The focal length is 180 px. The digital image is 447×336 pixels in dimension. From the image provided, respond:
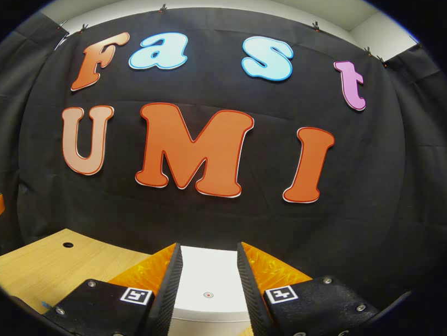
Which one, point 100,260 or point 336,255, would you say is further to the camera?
point 336,255

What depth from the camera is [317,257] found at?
0.604 metres

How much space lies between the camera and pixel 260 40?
50.2 cm

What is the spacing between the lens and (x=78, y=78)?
1.437 ft

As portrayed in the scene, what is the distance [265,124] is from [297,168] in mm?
191

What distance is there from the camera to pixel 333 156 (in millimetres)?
556

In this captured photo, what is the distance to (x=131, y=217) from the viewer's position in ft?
1.802

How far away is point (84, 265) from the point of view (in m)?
0.380

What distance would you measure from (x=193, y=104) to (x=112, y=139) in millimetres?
307

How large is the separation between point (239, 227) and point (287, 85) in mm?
580

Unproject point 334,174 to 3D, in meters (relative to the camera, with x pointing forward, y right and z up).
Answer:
(0.564, 0.419, -0.026)

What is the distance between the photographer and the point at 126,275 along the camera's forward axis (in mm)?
73

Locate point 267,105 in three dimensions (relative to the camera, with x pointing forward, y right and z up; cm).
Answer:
(52.6, 14.6, 22.8)

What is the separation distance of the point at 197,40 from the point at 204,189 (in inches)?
24.29

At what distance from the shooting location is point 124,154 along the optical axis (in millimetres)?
518

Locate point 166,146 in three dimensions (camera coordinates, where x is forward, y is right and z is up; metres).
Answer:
(0.519, -0.176, 0.075)

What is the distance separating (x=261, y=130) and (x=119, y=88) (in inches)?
20.57

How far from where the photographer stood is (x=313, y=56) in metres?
0.517

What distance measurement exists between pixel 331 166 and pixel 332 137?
0.120 metres
